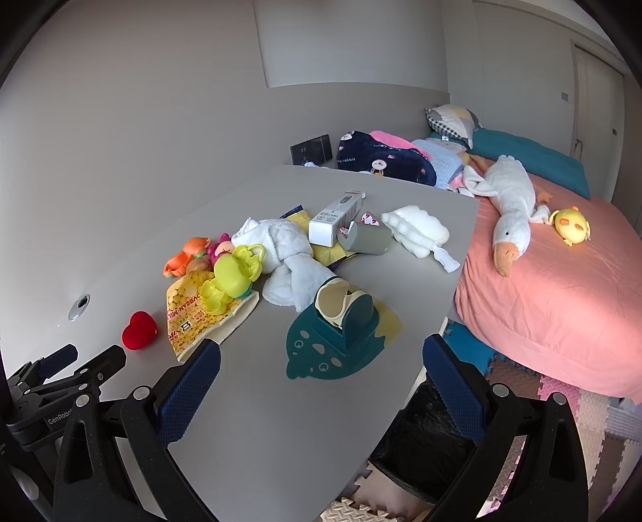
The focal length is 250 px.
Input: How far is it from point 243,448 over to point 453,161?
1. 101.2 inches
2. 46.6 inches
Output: 2
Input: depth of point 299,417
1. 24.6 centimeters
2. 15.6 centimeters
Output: 2
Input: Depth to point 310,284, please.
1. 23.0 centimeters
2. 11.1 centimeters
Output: 1
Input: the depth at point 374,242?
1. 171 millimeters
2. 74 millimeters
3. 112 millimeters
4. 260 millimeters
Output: 4
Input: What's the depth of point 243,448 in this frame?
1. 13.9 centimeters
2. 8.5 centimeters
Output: 1
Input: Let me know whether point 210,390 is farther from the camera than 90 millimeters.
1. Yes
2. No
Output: 1
